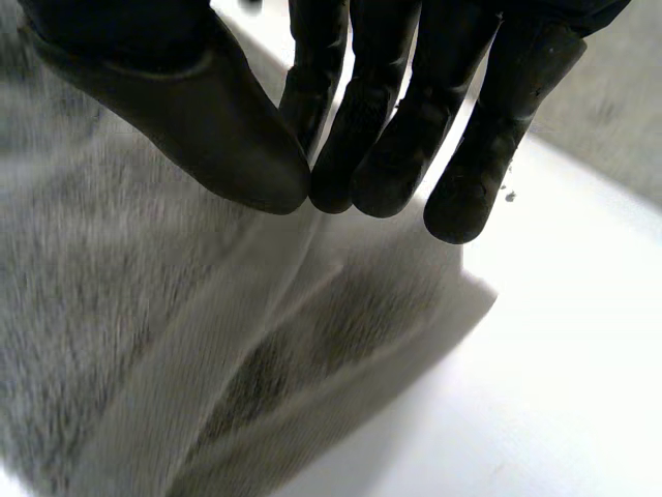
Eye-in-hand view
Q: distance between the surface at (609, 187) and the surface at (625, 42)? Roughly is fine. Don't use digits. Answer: Seven inches.
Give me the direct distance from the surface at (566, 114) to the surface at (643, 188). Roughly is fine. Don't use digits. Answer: Six inches.
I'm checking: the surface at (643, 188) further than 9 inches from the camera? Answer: Yep.
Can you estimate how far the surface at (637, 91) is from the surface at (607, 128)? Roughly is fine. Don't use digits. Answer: Two inches.
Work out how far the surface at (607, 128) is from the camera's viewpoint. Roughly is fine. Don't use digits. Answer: Twenty-two inches.
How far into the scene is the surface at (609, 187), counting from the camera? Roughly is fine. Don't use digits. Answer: Twenty-one inches.
